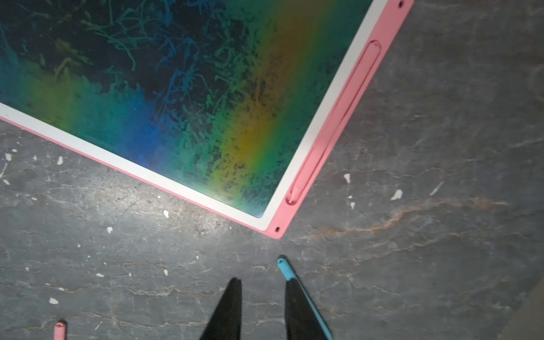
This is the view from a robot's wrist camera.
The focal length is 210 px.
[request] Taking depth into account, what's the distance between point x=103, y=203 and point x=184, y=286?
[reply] approx 10 centimeters
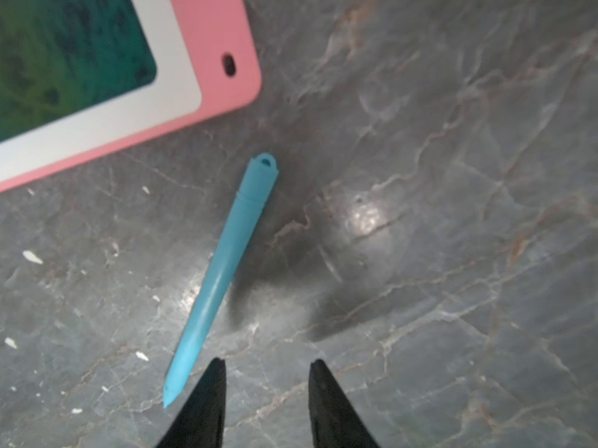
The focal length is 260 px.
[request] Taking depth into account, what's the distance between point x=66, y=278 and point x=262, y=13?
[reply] approx 11 centimeters
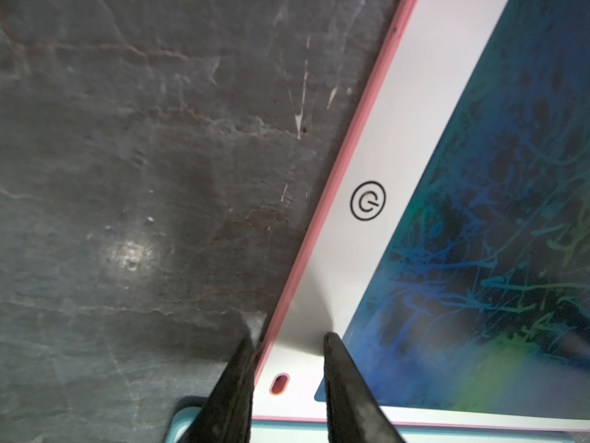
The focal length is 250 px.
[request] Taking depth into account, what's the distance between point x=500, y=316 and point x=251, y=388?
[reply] approx 12 centimeters
